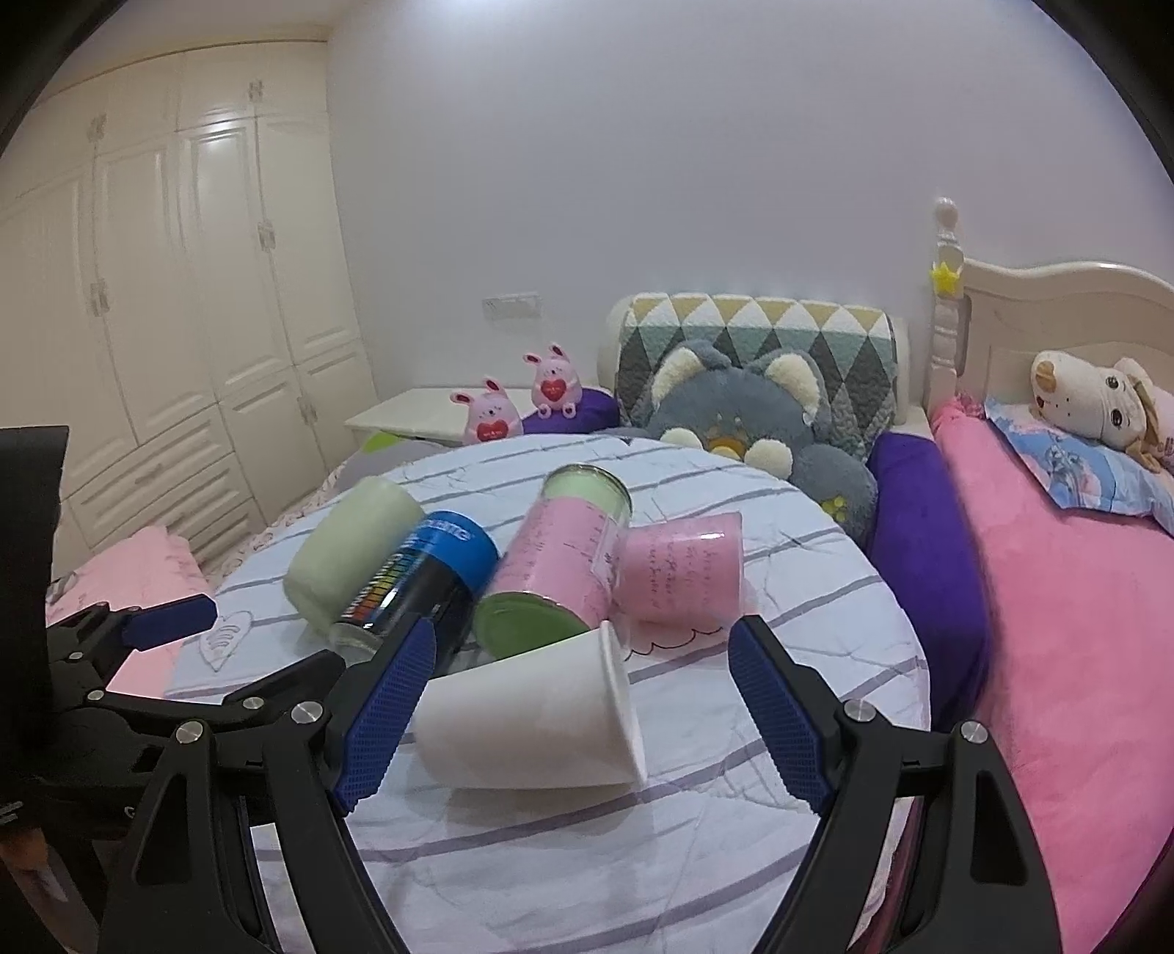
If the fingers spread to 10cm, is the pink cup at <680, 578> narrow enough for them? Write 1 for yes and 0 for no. 1
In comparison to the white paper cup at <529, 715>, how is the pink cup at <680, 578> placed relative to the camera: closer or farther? Farther.
